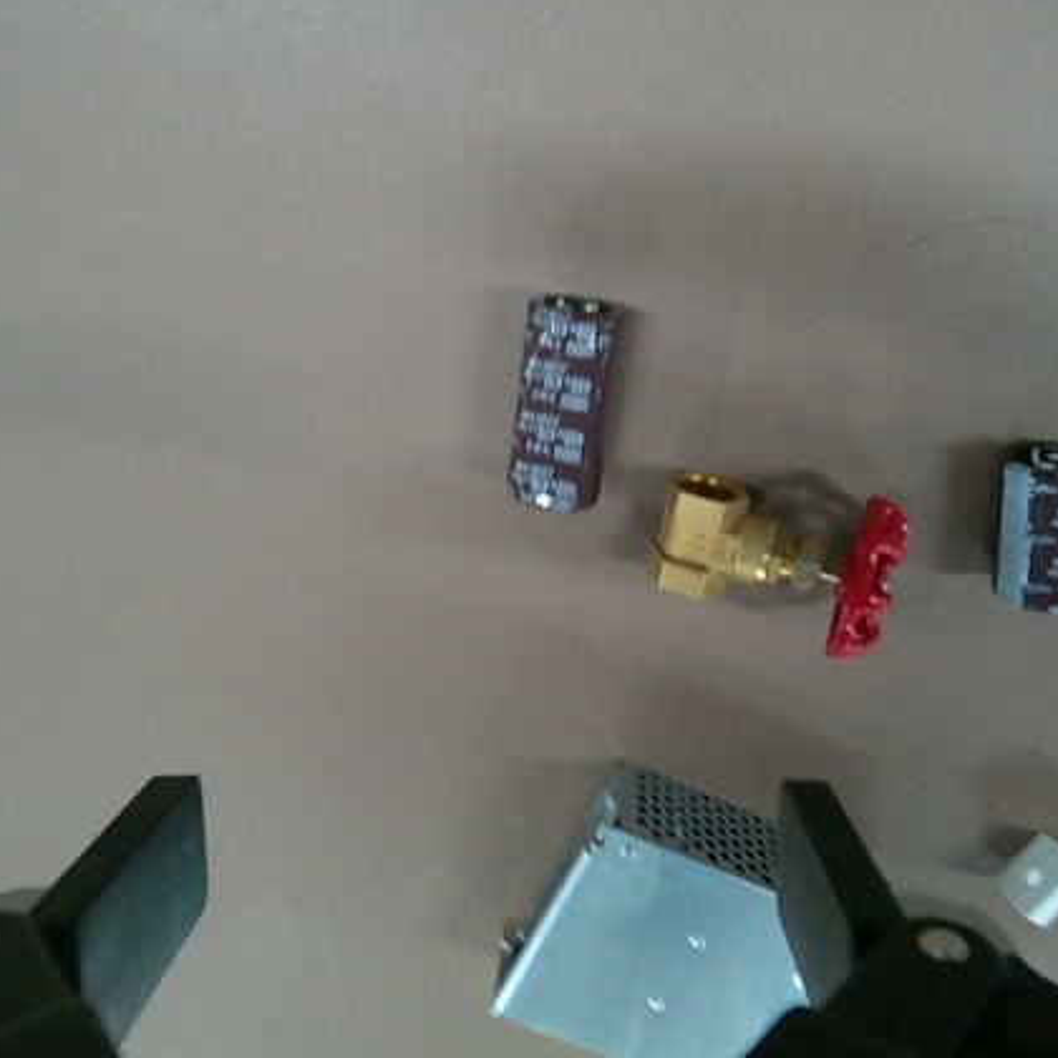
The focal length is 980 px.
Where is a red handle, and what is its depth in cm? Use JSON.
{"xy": [877, 555], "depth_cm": 28.6}
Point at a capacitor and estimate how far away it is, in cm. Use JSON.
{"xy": [1056, 479], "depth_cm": 28.6}
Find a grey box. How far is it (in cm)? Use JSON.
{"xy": [653, 955], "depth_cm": 34.2}
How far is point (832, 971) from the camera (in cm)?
12.0
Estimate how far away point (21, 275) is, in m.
0.31
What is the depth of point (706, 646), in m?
0.34
